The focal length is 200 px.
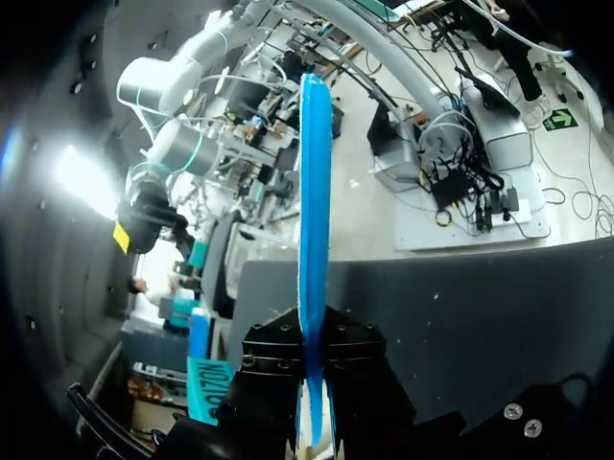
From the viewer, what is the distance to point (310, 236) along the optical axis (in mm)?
70

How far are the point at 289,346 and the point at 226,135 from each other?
83.97 inches

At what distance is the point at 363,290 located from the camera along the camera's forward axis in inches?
10.09

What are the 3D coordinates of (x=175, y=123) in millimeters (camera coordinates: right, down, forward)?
(-285, -233, 301)

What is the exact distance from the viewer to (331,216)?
5.357ft

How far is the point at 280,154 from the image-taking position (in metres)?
1.880

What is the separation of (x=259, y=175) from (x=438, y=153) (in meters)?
2.025

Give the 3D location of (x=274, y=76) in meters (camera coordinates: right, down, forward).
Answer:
(-0.800, -3.398, 3.297)

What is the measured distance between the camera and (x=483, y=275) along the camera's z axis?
0.450 ft

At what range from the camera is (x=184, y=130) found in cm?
33.6

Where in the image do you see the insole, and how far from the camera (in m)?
(314, 220), 0.069 m

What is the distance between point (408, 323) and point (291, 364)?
17.4 centimetres

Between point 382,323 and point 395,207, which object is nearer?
point 382,323

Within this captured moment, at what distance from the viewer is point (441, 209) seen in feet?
2.642

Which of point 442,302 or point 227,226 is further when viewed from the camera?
point 227,226

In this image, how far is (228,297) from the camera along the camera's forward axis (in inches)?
48.69

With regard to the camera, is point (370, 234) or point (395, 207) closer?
point (395, 207)

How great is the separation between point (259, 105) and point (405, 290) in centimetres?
233.7
